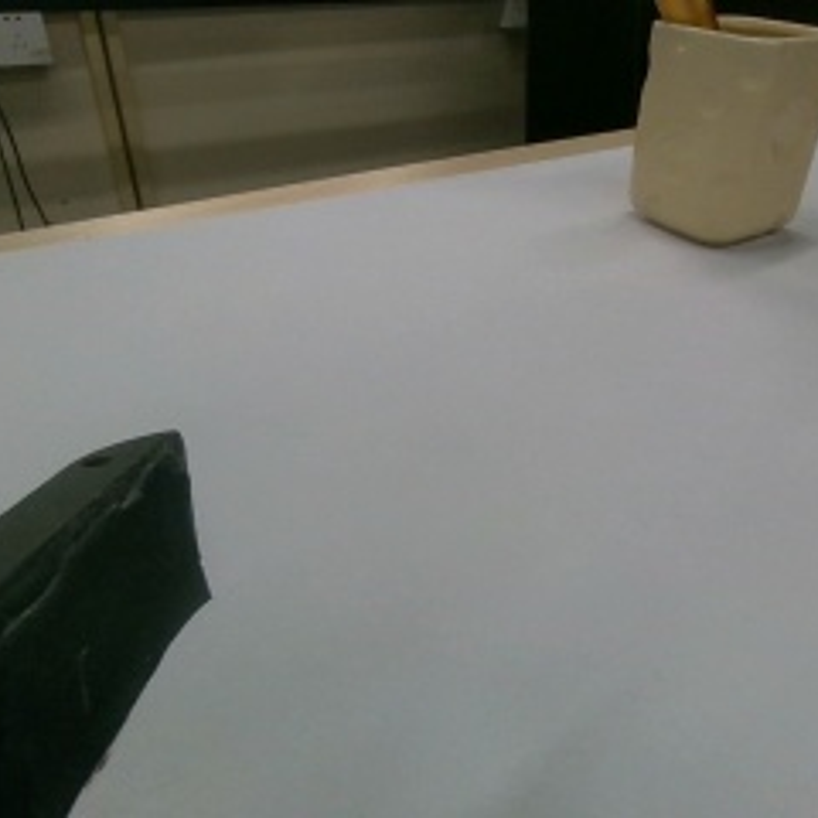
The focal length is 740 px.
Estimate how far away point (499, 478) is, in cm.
24.4
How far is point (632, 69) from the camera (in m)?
1.213
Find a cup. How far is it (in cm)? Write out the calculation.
Pixel: (737, 117)
Opposite edges: (638, 106), (817, 149)
Size in the image = √((817 − 638)² + (149 − 106)²) = 184 px
Real size ≈ 10.2 cm
Distance from the camera = focal length × real size / size in the image = 740 × 10.2 / 184 = 41.0 cm
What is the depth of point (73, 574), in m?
0.066
